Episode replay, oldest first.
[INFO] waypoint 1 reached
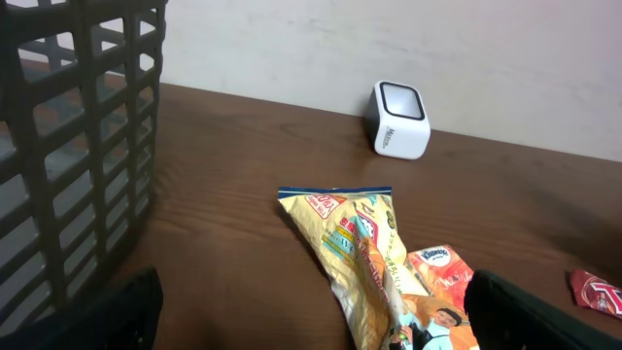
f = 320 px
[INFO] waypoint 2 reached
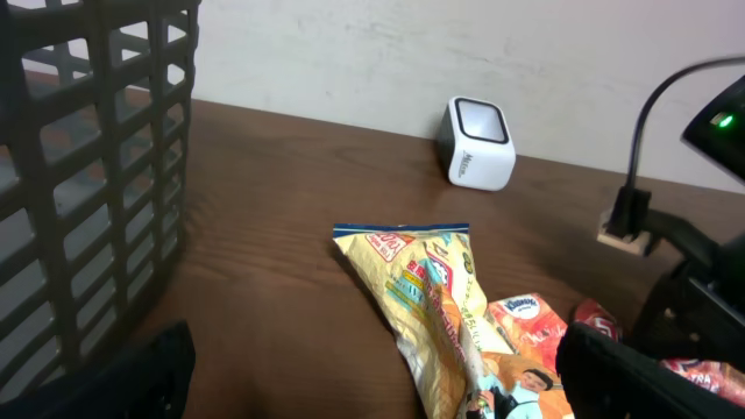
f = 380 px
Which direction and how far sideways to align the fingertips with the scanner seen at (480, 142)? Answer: right 13.7 centimetres
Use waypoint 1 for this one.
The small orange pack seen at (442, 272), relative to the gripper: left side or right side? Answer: right
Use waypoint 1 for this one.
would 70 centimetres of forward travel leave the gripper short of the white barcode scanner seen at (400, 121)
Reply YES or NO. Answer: NO
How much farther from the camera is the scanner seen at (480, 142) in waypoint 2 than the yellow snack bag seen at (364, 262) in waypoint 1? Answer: 24.2 centimetres
